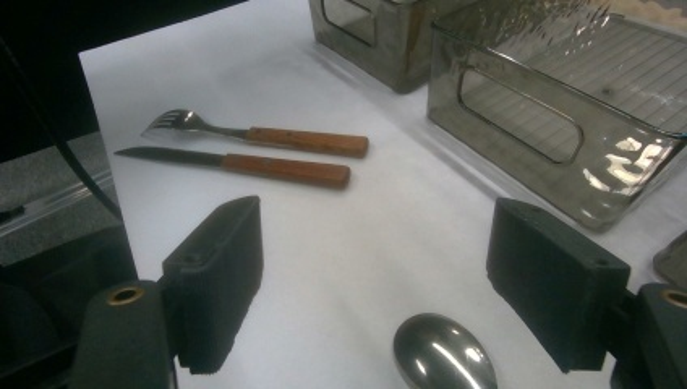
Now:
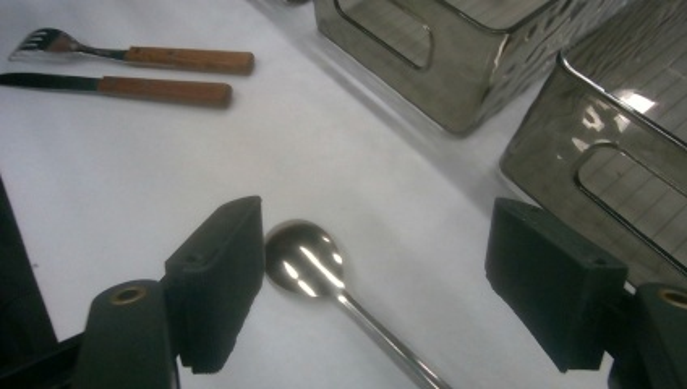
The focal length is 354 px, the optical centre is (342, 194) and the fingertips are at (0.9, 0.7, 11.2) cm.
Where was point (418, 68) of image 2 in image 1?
[556, 163]
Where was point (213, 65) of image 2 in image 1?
[329, 147]
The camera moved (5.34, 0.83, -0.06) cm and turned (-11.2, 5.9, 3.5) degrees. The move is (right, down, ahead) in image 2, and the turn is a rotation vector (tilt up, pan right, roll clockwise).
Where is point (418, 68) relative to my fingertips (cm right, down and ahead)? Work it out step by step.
Match in image 1: (556, 163)
Lens distortion: small
Corrected for the turn = (556, 163) rotated by (11.2, -5.9, -3.5) degrees = (512, 83)
Disparity in x = 512 − 418 = 94 px
Pixels from centre = 512 − 342 = 170 px
Depth = (focal length × move right − pixels from centre × move ahead) / disparity = (354 × 5.34 − 170 × (-0.06)) / 94 = (1890.36 − (-10.2)) / 94 = 1900.56 / 94 = 20.2 cm
Right of the camera = (x − centre x) × depth / focal length = (418 − 342) × 20.2 / 354 = 4.3 cm
Down from the camera = (y − centre y) × depth / focal length = (68 − 194) × 20.2 / 354 = -7.2 cm
From the fingertips = (right, down, depth) − fingertips = (4.3, -7.2, 20.2) − (0.9, 0.7, 11.2) = (3.4, -7.9, 9.0) cm
Between the fingers? no
